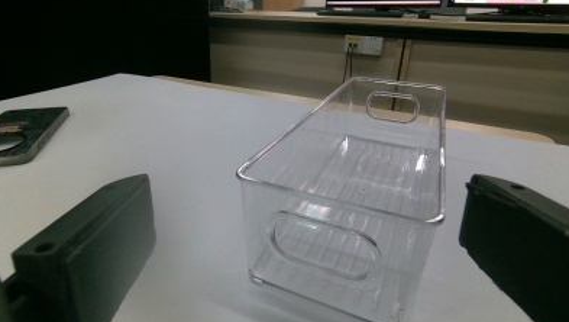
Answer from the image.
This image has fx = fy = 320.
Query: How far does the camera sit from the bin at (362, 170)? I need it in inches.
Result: About 12.4 inches.
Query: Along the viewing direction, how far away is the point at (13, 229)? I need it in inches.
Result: About 9.0 inches.
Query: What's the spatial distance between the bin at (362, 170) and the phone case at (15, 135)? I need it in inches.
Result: About 15.4 inches.
